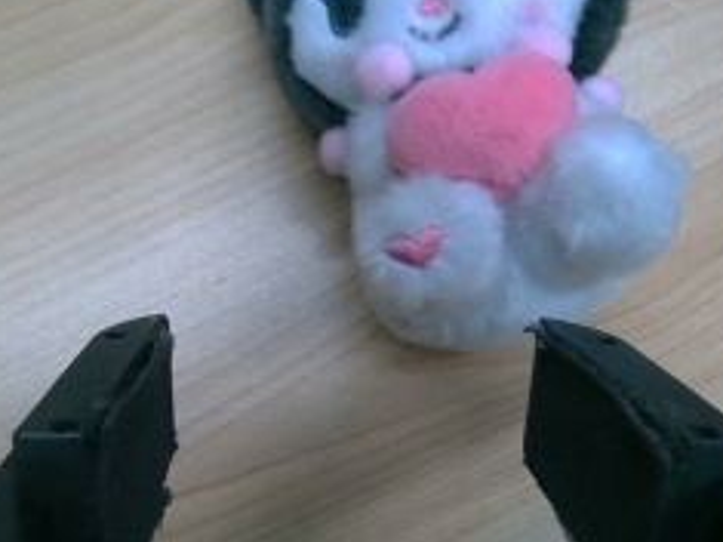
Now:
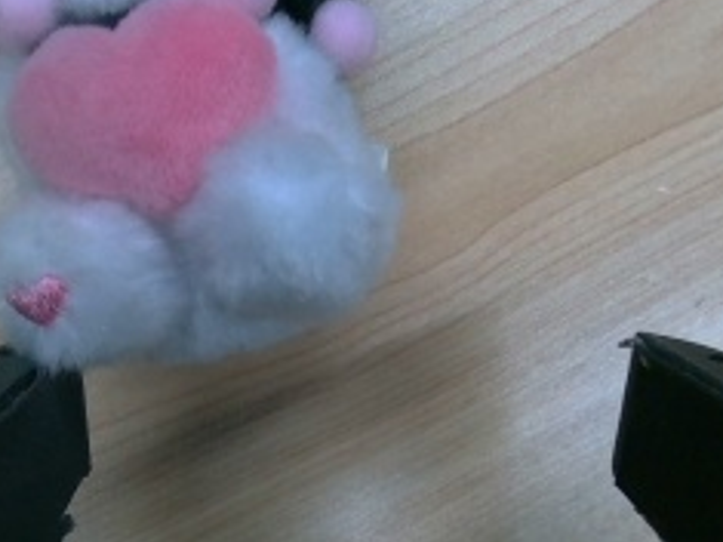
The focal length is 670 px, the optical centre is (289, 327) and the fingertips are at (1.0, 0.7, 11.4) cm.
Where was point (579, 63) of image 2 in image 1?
out of view
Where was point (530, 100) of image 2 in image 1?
[708, 180]
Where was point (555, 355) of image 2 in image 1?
out of view
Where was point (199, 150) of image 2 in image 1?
[543, 140]
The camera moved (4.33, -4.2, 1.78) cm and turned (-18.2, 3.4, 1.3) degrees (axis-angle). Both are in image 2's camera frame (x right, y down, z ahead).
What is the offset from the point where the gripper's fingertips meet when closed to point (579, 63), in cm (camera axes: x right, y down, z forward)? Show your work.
Same point in image 1: out of view, so can't triangulate
Depth by eye ≈ 12.6 cm
Right of the camera = (x - centre x) × depth / focal length = (579 - 289) × 12.6 / 670 = 5.5 cm
Down from the camera = (y - centre y) × depth / focal length = (63 - 327) × 12.6 / 670 = -5.0 cm
From the fingertips = (right, down, depth) - fingertips = (5.5, -5.0, 12.6) - (1.0, 0.7, 11.4) = (4.5, -5.7, 1.2) cm
Between the fingers? no
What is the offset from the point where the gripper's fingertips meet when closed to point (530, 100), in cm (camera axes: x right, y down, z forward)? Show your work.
Same point in image 1: (708, 180)
Lens distortion: small
Corrected for the turn = (708, 180) rotated by (18.2, -3.4, -1.3) degrees = (699, -69)
Parallax in x = 699 - 530 = 169 px
Pixels from centre = 699 - 289 = 410 px
Depth = (focal length × move right - pixels from centre × move ahead) / parallax = (670 × 4.33 - 410 × 1.78) / 169 = (2901.1 - 729.8) / 169 = 2171.3 / 169 = 12.8 cm
Right of the camera = (x - centre x) × depth / focal length = (530 - 289) × 12.8 / 670 = 4.6 cm
Down from the camera = (y - centre y) × depth / focal length = (100 - 327) × 12.8 / 670 = -4.3 cm
From the fingertips = (right, down, depth) - fingertips = (4.6, -4.3, 12.8) - (1.0, 0.7, 11.4) = (3.6, -5.0, 1.4) cm
Between the fingers? no
